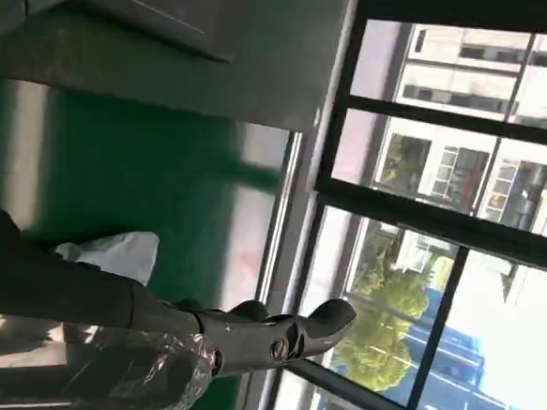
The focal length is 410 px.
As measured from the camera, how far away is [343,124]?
272.9 centimetres

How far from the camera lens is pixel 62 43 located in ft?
1.068

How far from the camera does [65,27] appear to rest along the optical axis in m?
0.323

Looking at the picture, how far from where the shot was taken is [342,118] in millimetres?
2718

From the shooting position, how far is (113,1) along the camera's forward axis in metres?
0.326

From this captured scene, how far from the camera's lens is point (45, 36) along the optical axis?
31.2cm
